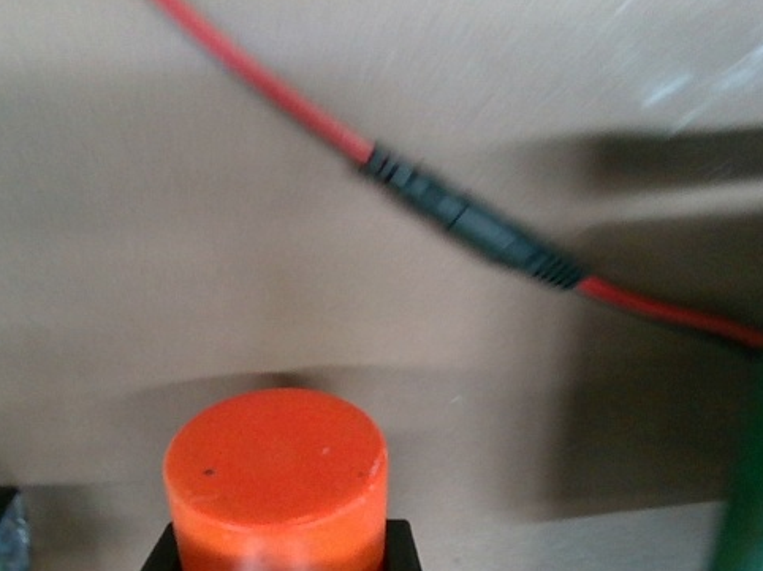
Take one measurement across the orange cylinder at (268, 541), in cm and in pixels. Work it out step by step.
Real size ≈ 4.4 cm
Endpoints: (178, 541), (383, 541)
Size in pixels = 383 - 178 = 205 px
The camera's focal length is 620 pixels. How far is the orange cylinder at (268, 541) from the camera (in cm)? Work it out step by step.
Distance from the camera = focal length · real size / size in pixels = 620 · 4.4 / 205 = 13.3 cm
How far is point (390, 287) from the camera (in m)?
0.153
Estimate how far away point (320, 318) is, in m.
0.155
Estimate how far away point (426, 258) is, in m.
0.150
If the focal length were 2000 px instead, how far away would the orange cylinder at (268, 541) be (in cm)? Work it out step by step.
Distance from the camera = focal length · real size / size in pixels = 2000 · 4.4 / 205 = 42.9 cm
